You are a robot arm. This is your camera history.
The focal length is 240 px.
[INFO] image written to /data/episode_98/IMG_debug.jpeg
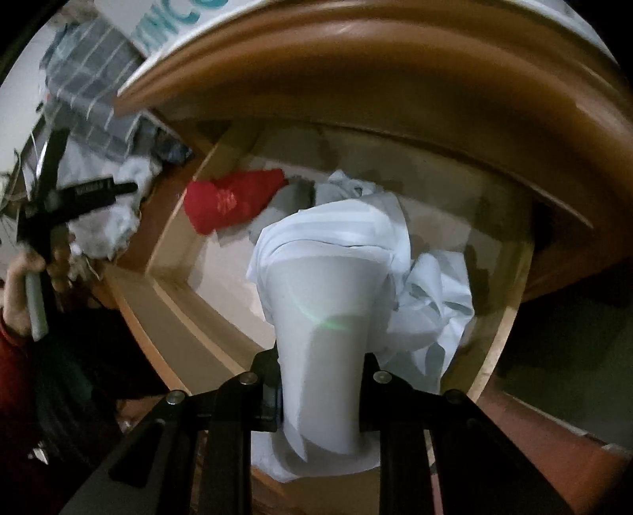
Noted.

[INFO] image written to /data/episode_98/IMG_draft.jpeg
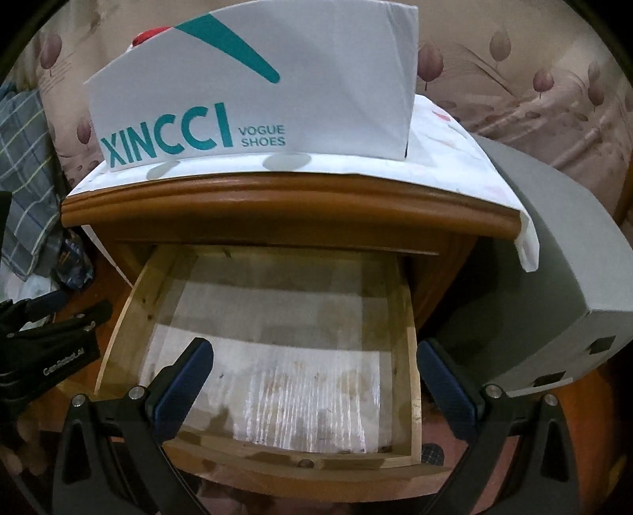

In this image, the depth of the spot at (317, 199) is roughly 0.145 m.
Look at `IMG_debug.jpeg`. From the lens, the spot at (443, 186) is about 0.238 m away.
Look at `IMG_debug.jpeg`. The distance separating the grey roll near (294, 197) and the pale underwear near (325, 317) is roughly 0.188 m.
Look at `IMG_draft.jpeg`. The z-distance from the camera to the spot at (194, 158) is 0.167 m.
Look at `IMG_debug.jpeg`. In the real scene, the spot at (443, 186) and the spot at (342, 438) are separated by 0.264 m, point to point.
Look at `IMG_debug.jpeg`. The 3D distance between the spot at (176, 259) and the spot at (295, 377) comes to 0.303 m.
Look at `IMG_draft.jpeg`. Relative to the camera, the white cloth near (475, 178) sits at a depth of 0.145 m.
